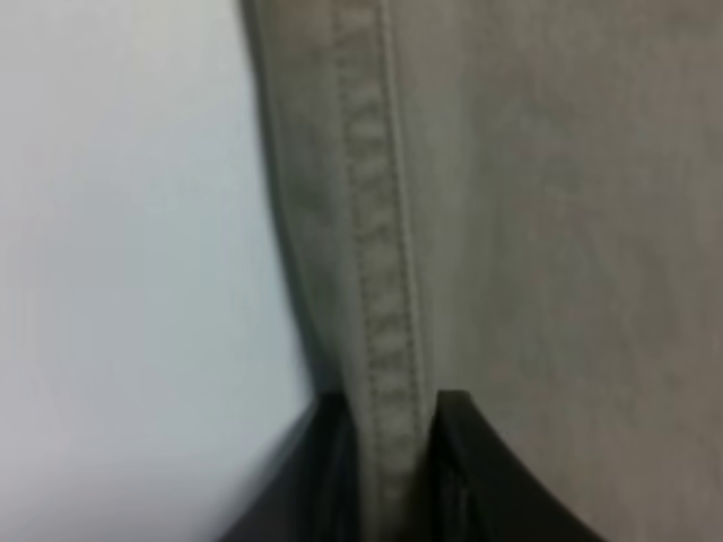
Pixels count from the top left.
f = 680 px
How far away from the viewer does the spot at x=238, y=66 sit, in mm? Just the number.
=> 112
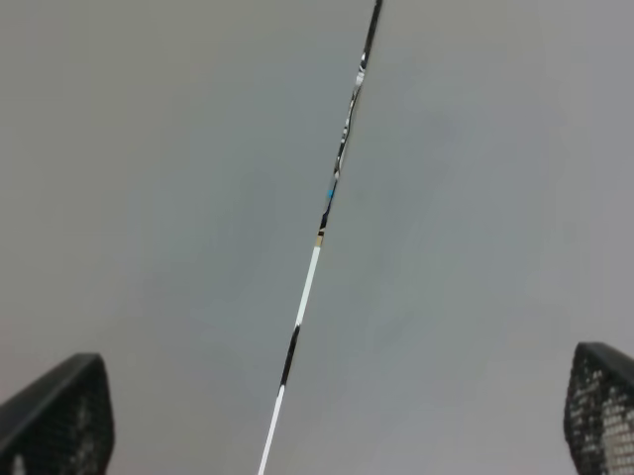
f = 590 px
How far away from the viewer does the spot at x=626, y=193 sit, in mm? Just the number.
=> 318
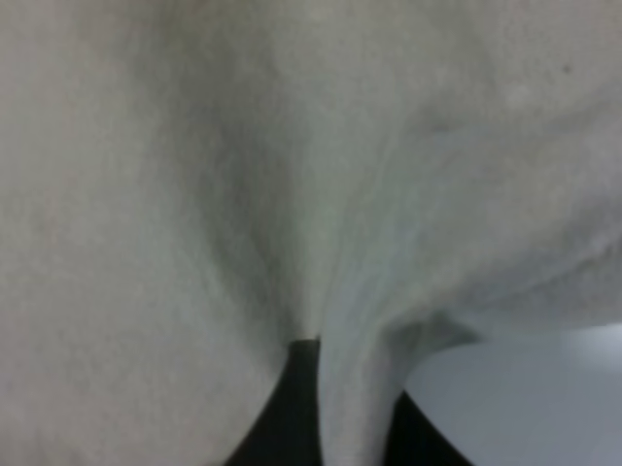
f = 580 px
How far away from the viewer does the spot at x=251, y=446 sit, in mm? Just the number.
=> 81
